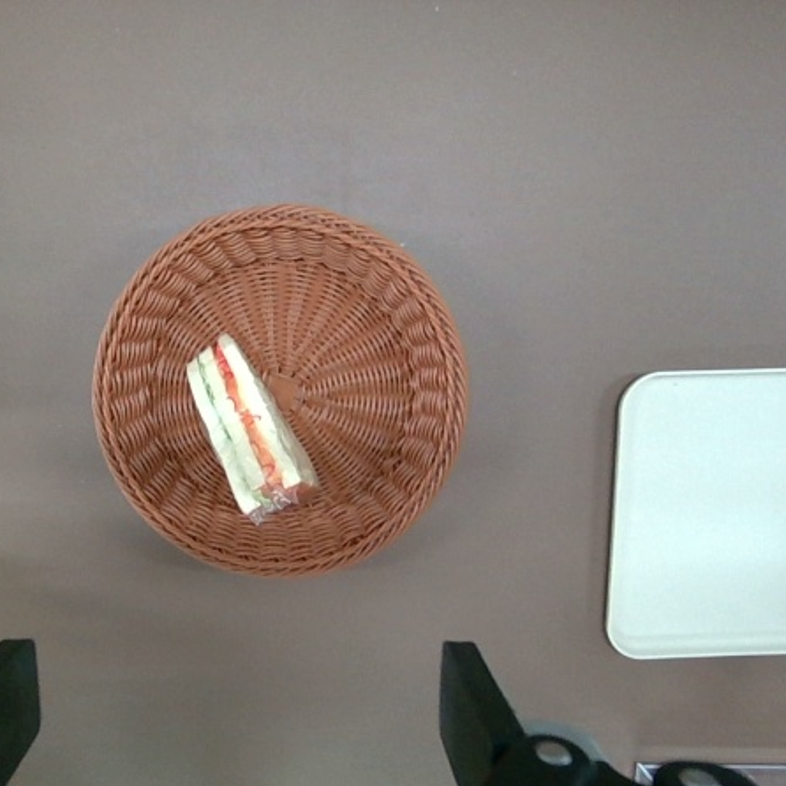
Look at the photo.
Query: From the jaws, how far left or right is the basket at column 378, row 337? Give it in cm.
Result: Right 8.3cm.
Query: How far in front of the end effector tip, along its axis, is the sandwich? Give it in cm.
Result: 33.8cm.
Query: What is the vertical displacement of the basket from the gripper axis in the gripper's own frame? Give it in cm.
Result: Up 6.2cm.
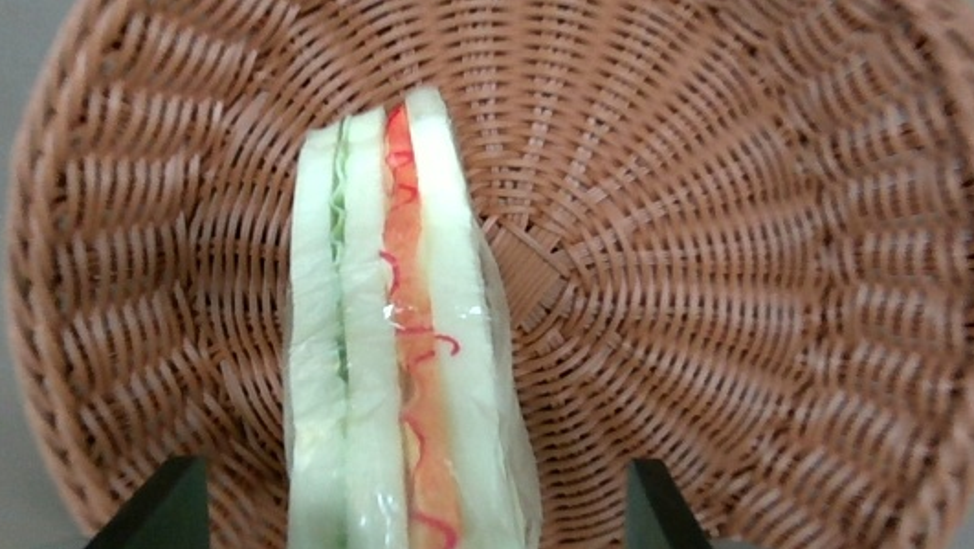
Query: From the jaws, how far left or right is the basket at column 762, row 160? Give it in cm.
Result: Right 10.8cm.
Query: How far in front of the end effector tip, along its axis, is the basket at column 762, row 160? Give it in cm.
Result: 8.3cm.
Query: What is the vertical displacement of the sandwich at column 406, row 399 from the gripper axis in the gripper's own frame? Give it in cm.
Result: Up 2.0cm.
